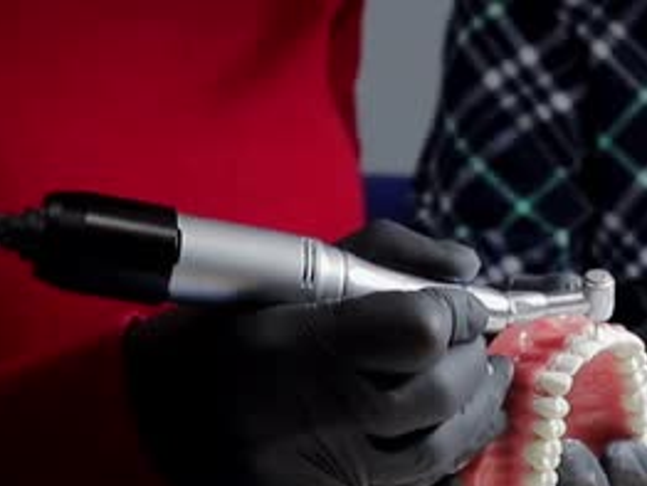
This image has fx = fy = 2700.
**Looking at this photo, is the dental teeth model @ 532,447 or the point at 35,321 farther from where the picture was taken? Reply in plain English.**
When the dental teeth model @ 532,447 and the point at 35,321 are compared by camera distance, the farther is the point at 35,321.

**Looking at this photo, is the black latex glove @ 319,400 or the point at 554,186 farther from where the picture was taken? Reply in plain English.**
When the black latex glove @ 319,400 and the point at 554,186 are compared by camera distance, the farther is the point at 554,186.

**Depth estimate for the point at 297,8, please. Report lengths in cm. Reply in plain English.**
Looking through the camera, the point at 297,8 is about 116.9 cm away.

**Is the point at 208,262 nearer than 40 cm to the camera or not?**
no

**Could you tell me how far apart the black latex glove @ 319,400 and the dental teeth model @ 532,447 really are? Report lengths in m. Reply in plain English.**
The vector from the black latex glove @ 319,400 to the dental teeth model @ 532,447 has a length of 0.082 m.

